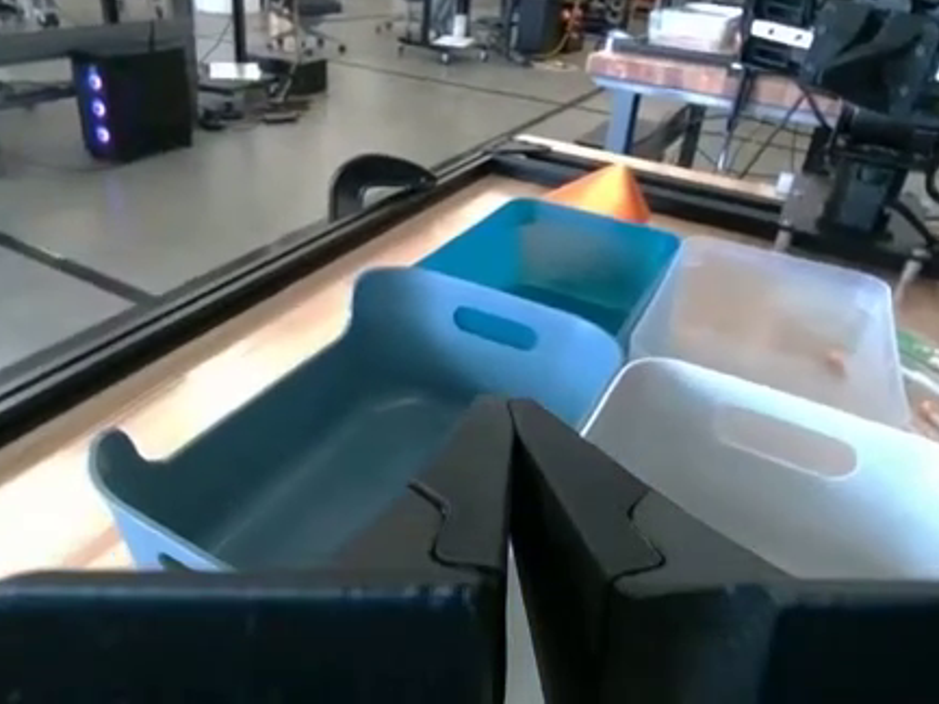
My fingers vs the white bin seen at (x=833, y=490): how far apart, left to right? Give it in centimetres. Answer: right by 15.2 cm
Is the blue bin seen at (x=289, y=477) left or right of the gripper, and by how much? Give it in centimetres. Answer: left by 8.4 cm
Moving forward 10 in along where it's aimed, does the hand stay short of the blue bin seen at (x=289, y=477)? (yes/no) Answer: no
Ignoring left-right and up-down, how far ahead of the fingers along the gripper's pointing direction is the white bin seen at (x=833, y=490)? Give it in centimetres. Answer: 15.3 cm
